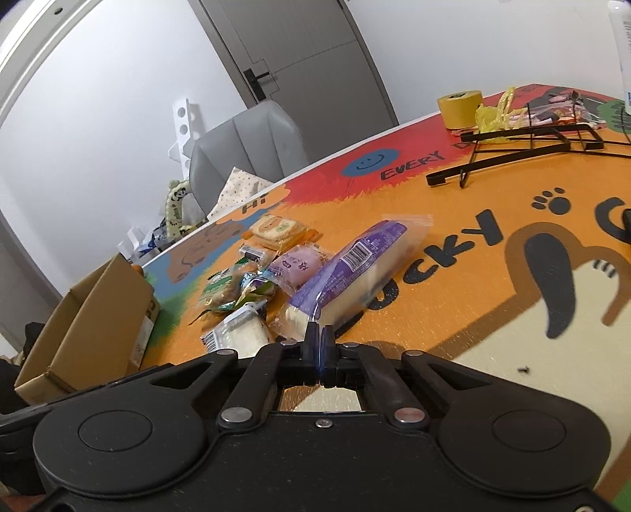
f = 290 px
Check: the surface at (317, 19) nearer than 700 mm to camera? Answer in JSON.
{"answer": false}
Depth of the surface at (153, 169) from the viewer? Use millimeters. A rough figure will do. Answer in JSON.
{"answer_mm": 1734}
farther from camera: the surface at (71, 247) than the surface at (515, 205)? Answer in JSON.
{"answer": true}
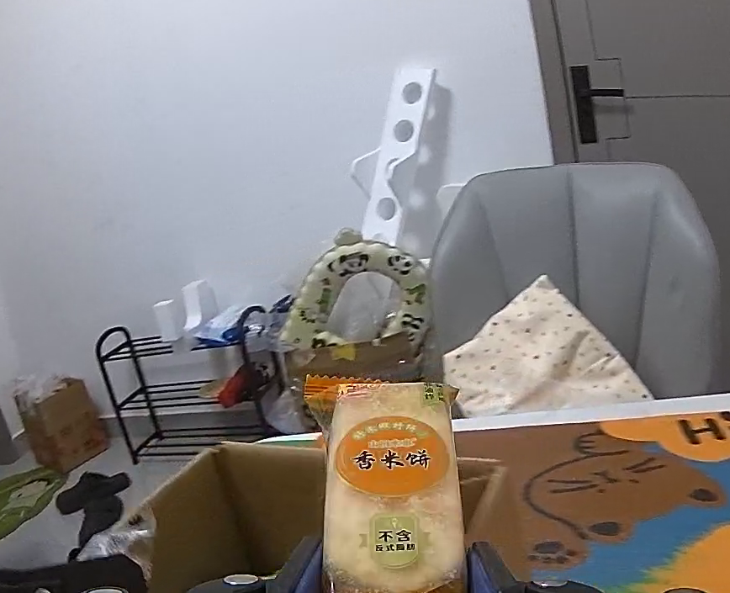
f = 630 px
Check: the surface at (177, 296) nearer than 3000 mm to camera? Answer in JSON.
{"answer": true}
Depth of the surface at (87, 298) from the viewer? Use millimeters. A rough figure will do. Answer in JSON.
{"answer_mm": 2305}
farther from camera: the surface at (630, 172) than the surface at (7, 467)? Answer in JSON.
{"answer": false}
